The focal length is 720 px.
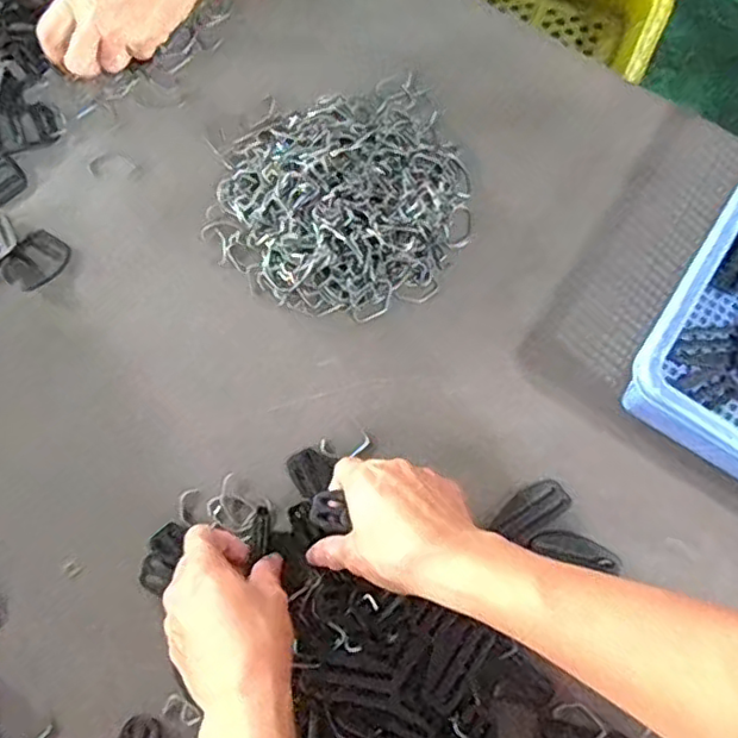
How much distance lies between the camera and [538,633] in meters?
0.342

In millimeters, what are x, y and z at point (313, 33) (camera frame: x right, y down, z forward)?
(-46, -266, 575)

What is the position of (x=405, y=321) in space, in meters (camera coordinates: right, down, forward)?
(0.025, -0.034, 0.522)

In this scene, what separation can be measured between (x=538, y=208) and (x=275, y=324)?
8.67 inches

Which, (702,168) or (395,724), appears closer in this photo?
(395,724)

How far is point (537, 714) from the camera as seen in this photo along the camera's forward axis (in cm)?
45.1

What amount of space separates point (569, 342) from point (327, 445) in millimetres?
192

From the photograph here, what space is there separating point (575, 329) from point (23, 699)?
1.471 ft

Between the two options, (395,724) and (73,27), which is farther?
(73,27)

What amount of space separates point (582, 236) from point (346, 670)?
35.3 cm

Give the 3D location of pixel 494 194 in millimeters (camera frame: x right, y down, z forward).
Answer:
(94, -132, 559)

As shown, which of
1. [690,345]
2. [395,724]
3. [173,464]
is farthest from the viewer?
[690,345]

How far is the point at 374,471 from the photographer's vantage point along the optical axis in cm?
41.4

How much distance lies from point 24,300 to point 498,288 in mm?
346

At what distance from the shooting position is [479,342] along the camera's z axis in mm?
530

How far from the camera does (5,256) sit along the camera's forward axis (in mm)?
506

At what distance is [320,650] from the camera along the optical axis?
0.438m

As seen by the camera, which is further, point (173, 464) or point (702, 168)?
point (702, 168)

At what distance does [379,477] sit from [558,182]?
0.289 meters

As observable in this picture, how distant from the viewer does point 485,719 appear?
44.5 centimetres

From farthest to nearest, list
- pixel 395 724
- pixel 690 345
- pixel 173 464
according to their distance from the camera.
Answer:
pixel 690 345 → pixel 173 464 → pixel 395 724

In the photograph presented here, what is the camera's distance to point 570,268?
55.1 cm

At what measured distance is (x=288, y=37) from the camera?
57.3 cm
